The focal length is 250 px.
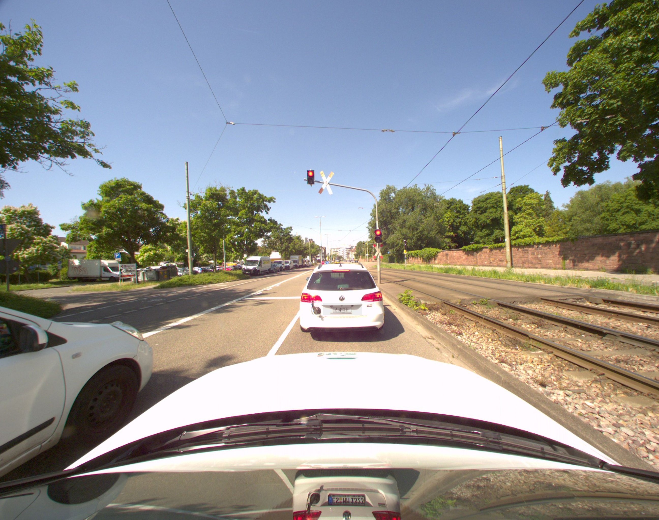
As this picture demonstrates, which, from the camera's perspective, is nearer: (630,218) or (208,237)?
(208,237)

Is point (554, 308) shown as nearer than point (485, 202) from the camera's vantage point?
Yes

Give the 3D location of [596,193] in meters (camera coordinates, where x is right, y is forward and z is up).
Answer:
(64.12, 60.21, 15.69)

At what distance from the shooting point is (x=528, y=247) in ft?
61.6

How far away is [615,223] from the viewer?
1970 inches

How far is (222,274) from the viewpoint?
25.0 meters

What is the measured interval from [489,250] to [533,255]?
5.38 m

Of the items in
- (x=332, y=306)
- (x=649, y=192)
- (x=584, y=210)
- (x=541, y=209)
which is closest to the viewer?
(x=332, y=306)

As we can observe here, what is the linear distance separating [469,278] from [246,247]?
1188 inches

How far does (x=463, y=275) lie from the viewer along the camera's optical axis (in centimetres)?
1657

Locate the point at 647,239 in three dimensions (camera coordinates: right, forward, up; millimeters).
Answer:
(14687, 11570, 893)

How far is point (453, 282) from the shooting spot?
12.5m

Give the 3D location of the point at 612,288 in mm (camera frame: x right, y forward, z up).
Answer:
(9036, 8008, -953)

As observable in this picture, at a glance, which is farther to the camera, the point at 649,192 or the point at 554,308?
the point at 649,192

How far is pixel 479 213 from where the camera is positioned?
7843cm

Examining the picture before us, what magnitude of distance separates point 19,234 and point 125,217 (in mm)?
17109

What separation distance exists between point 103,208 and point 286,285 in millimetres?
17059

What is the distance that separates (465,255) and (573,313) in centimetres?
2385

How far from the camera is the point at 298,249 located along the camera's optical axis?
6668 centimetres

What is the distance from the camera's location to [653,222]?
147 feet

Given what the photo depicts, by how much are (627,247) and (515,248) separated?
7.76m

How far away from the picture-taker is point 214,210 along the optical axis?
82.4 feet

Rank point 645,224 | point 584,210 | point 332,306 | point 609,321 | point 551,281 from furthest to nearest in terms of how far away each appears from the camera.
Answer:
point 584,210 > point 645,224 > point 551,281 > point 609,321 > point 332,306
